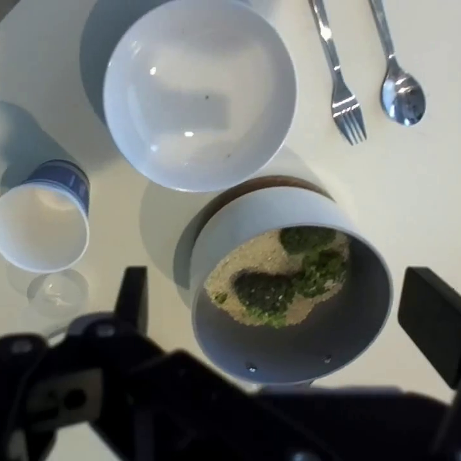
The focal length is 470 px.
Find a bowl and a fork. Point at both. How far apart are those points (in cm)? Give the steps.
Bowl: at (199, 95), depth: about 47.1 cm
Fork: at (347, 116), depth: about 49.2 cm
Gap in the image plane: about 15.7 cm
Depth gap = 49.2 - 47.1 = 2.1 cm
Straight-line distance = sqrt(gap in the image plane^2 + depth gap^2) = sqrt(15.7^2 + 2.1^2) = 15.8 cm
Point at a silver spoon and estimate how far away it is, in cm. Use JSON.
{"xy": [401, 95], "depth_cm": 48.5}
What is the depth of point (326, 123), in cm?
50.0
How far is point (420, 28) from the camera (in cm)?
46.1
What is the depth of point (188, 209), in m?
0.541
